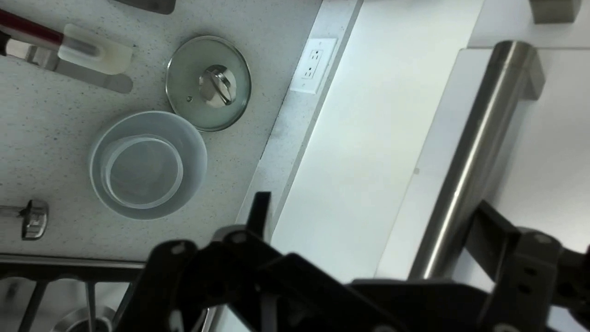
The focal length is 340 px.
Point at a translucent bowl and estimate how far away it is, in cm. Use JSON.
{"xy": [193, 166], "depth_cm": 59.2}
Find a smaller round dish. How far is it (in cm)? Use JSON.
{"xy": [145, 170], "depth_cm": 55.1}
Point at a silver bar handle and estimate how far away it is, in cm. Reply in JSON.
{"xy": [465, 170], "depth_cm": 13.9}
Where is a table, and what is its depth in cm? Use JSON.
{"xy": [56, 152], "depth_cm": 49.6}
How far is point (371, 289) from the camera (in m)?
0.09
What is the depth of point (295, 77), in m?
0.77
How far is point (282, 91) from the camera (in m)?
0.77
